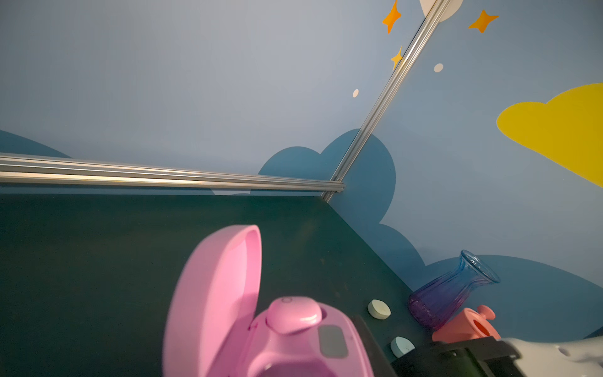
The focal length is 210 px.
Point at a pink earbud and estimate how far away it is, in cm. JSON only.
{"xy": [287, 318], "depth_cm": 8.2}
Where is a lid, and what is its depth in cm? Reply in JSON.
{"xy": [214, 300], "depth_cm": 8.8}
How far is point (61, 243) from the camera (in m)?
0.338
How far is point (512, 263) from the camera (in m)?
0.597
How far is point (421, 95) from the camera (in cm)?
71.3
